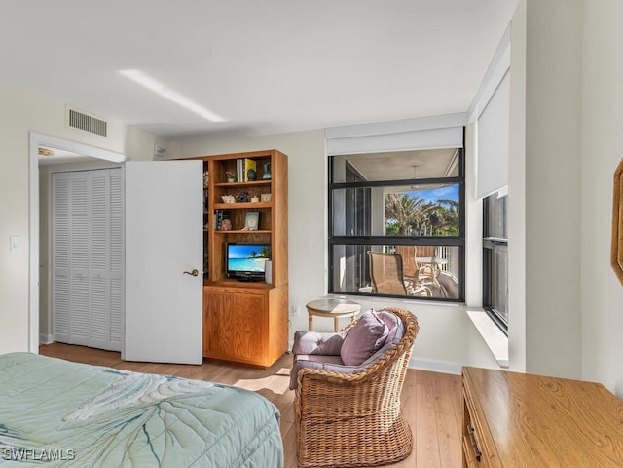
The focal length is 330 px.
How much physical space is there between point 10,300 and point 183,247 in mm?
1374

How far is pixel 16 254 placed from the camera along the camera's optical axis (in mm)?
2566

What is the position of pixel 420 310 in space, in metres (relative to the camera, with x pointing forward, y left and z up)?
(3.28, -1.08, -0.76)

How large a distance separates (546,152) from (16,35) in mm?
2895

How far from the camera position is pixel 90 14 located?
67.5 inches

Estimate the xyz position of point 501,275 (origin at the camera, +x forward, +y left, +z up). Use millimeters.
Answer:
(2678, -1542, -335)

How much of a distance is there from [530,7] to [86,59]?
101 inches

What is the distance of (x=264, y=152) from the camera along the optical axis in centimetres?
341

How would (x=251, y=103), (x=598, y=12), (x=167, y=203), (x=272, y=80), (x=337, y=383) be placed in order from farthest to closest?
(x=167, y=203), (x=251, y=103), (x=272, y=80), (x=337, y=383), (x=598, y=12)

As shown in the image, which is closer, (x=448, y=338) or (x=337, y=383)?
(x=337, y=383)

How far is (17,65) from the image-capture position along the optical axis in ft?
7.39

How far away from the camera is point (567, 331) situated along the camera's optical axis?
148 cm

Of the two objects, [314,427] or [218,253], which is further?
[218,253]

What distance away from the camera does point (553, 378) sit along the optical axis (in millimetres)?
1151

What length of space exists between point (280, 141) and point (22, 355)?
2.84 metres

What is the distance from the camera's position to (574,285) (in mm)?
1468

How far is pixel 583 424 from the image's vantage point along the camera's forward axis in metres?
0.87

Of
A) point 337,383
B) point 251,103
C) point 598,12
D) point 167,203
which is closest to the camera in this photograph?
point 598,12

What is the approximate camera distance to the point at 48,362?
1743mm

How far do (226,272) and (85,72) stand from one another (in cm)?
226

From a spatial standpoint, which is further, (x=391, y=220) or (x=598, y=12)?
(x=391, y=220)

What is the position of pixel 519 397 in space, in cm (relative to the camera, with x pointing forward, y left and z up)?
(101, -64, -50)

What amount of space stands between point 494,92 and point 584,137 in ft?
3.45
